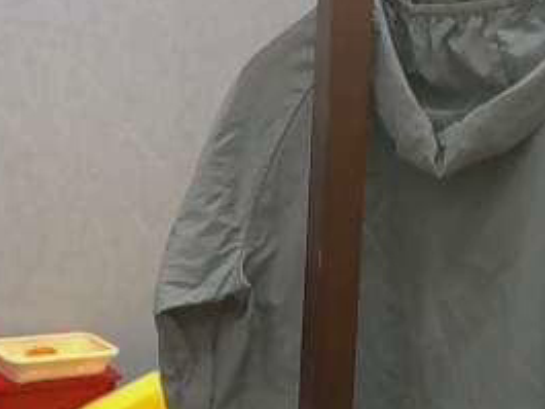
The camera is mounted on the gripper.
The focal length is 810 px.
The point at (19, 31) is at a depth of 200.5 centimetres.
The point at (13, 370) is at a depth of 181.1 centimetres.
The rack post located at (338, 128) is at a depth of 66.7 centimetres.
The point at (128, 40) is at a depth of 219.1 centimetres.
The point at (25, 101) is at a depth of 201.7 centimetres.
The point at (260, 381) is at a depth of 74.7 centimetres.
